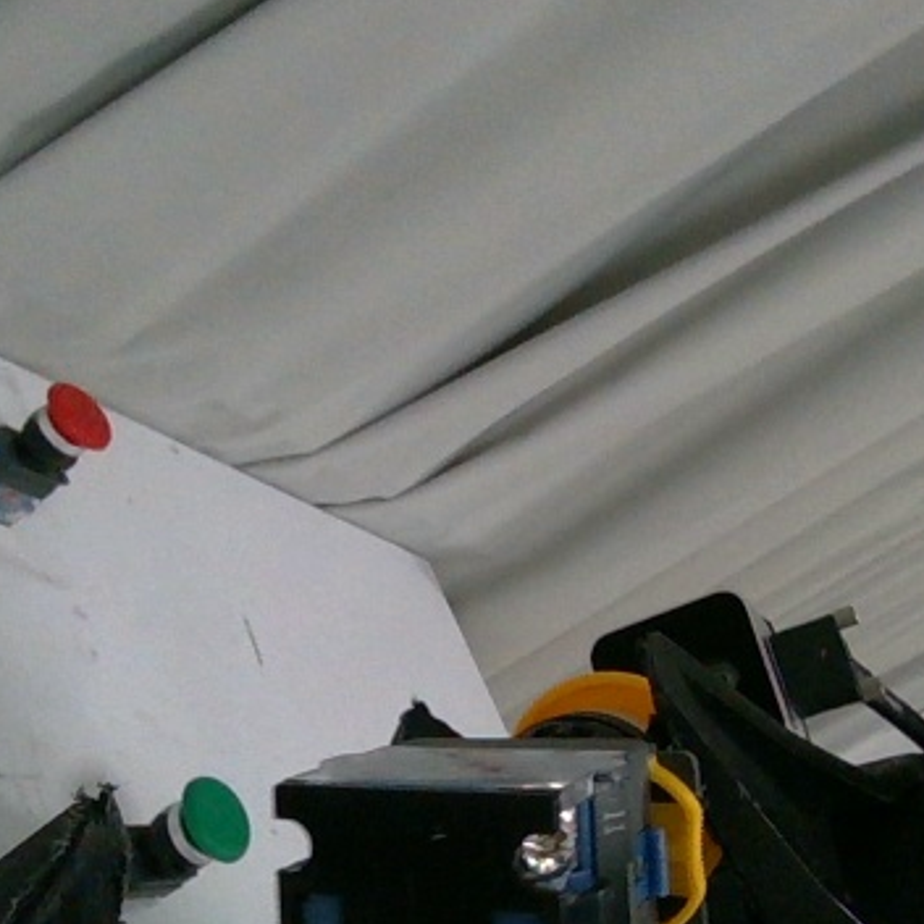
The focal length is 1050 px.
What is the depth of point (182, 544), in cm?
67.5
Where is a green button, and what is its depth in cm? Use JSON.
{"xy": [213, 815], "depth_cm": 43.0}
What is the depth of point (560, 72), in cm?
54.5
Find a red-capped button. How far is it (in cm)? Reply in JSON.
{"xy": [77, 416], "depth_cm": 50.1}
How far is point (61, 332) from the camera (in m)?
0.591
